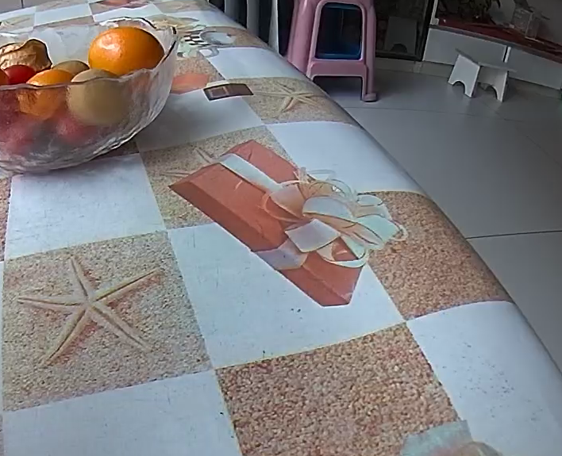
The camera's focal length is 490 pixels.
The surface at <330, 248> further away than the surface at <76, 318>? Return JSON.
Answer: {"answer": true}
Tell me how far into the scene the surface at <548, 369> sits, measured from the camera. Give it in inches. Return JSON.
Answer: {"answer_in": 5.8}
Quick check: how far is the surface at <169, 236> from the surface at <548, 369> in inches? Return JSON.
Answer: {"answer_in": 5.7}
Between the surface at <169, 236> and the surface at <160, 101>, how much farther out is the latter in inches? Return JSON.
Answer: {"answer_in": 1.9}
